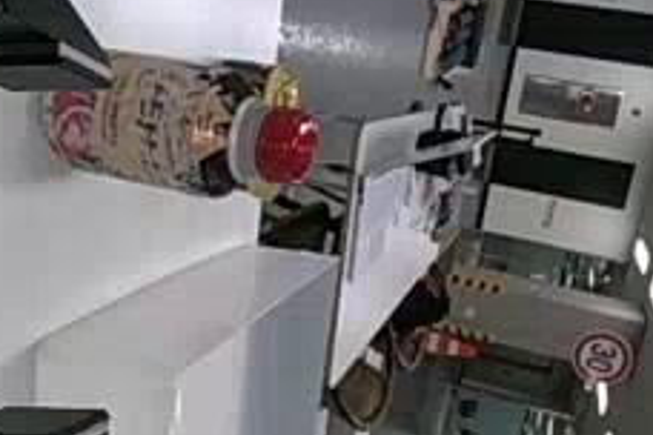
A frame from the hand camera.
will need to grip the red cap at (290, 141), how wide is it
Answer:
0.027 meters
